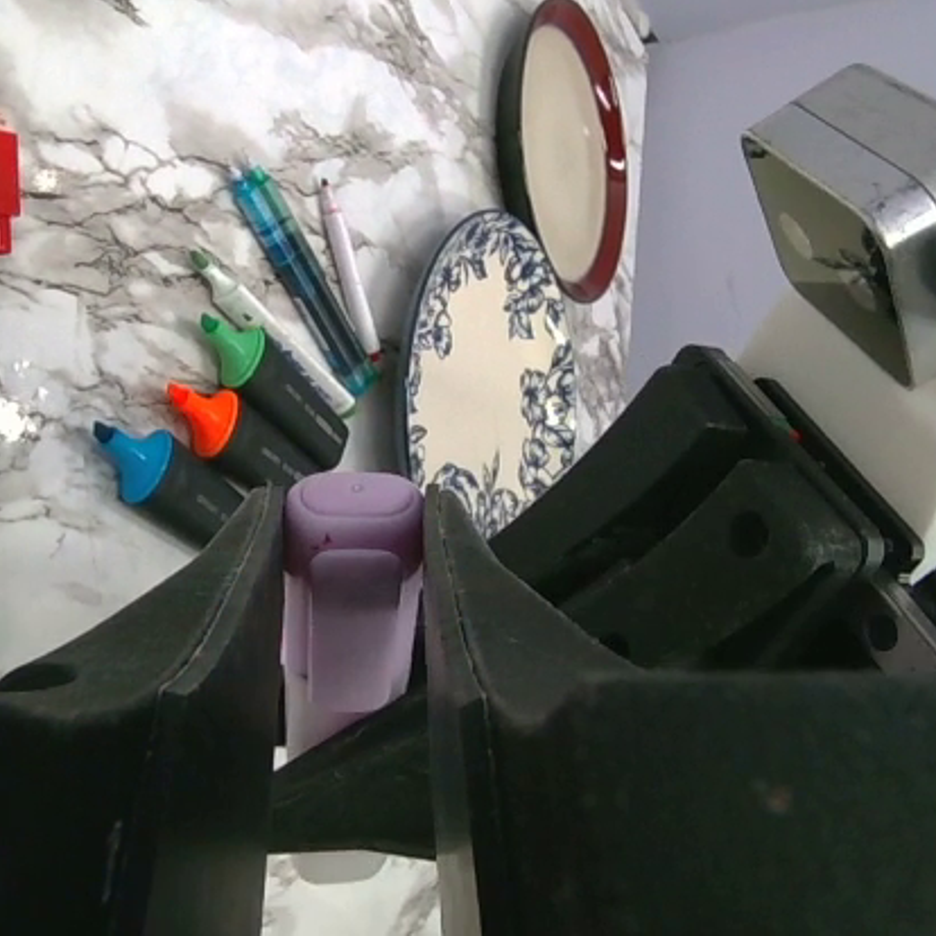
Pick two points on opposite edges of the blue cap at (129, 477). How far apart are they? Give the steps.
Actual size: about 2.1 cm
Edges: (127, 502), (134, 440)
Apparent size = sqrt((134 - 127)^2 + (502 - 440)^2) = 62 px
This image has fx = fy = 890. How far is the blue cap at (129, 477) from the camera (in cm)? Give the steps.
Distance = focal length * actual size / apparent size = 890 * 2.1 / 62 = 30.1 cm
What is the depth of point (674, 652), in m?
0.149
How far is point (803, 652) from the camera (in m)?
0.146
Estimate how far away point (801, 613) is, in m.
0.140
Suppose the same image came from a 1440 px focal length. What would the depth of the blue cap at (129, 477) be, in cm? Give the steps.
Distance = focal length * actual size / apparent size = 1440 * 2.1 / 62 = 48.8 cm
